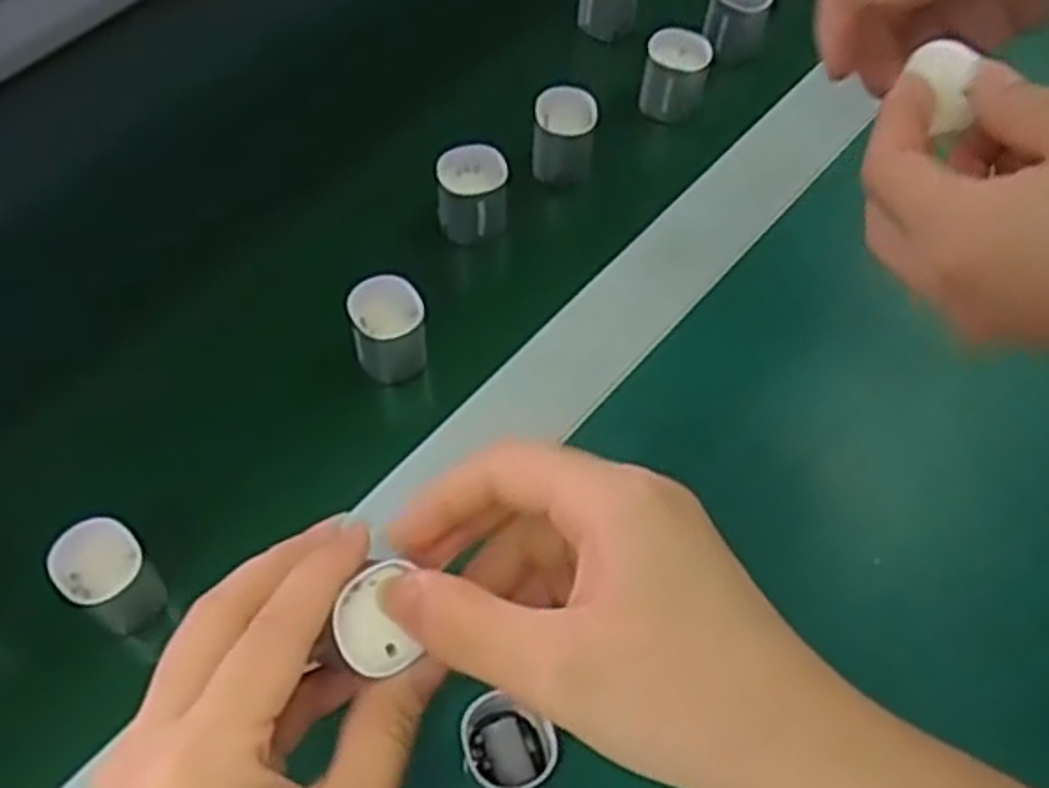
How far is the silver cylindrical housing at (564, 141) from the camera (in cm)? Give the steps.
Edge pixels: (566, 85), (561, 185)
Real size ≈ 4.8 cm
Size in pixels = √((566 − 561)² + (185 − 85)²) = 100 px
Focal length ≈ 990 px
Depth = focal length × real size / size in pixels = 990 × 4.8 / 100 = 47.5 cm
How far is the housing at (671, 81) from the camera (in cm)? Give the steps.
Edge pixels: (685, 28), (662, 122)
Real size ≈ 4.8 cm
Size in pixels = √((685 − 662)² + (122 − 28)²) = 97 px
Depth = focal length × real size / size in pixels = 990 × 4.8 / 97 = 49.0 cm
